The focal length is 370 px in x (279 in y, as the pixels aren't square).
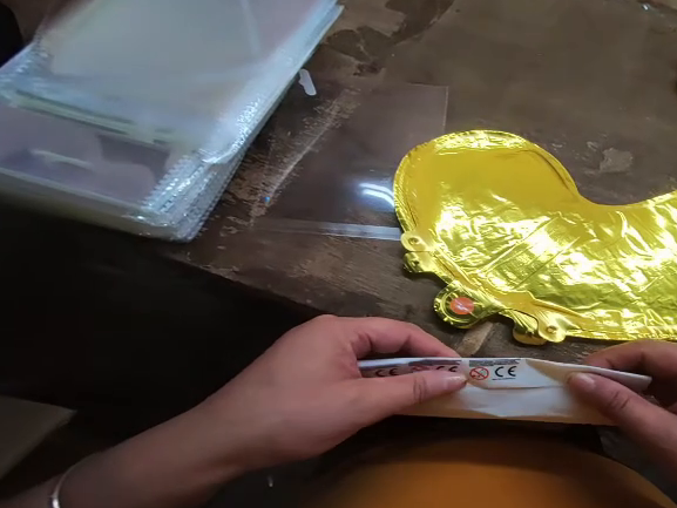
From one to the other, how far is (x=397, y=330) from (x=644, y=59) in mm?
397

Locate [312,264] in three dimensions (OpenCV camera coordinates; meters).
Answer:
(-0.016, 0.010, 0.269)

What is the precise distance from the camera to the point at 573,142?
0.29 metres

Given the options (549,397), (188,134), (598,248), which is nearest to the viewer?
(549,397)

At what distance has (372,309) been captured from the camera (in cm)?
24.7

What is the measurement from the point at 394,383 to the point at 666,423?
0.12 meters

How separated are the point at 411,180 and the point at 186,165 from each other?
136mm

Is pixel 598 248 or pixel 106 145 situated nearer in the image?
pixel 598 248

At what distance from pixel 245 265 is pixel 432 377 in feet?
0.53

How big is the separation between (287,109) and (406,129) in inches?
3.56

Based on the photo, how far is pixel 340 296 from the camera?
0.837 feet

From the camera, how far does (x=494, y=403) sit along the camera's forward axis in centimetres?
17.0

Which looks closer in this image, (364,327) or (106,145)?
(364,327)

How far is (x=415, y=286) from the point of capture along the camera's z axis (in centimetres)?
24.8

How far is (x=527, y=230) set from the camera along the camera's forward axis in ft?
0.82

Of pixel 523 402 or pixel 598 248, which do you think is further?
pixel 598 248

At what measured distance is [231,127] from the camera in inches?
10.89

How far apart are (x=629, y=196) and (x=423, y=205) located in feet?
0.54

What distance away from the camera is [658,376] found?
0.13 metres

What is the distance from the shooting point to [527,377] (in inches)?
6.46

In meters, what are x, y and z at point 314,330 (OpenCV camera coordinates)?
(-0.011, 0.046, 0.176)

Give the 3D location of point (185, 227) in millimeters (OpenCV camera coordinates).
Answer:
(-91, -19, 280)

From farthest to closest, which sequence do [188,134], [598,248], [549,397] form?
1. [188,134]
2. [598,248]
3. [549,397]
